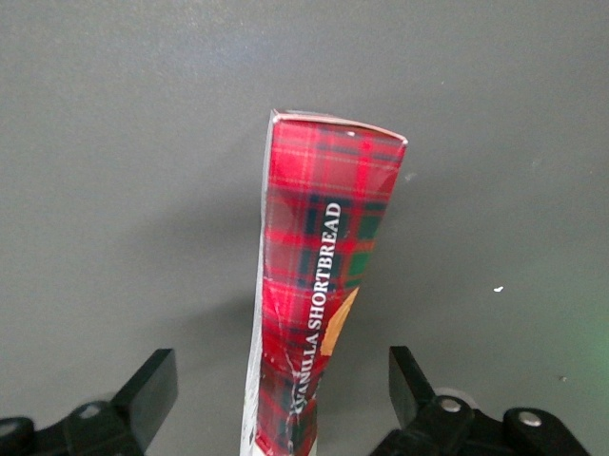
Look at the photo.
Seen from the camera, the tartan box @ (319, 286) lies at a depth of 4.9 inches.
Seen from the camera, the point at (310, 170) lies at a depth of 4.5 inches.
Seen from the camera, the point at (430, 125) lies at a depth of 8.6 inches.
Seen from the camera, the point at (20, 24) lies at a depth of 6.9 inches.
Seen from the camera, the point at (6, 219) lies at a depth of 8.0 inches.
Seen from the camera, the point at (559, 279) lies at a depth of 10.5 inches.
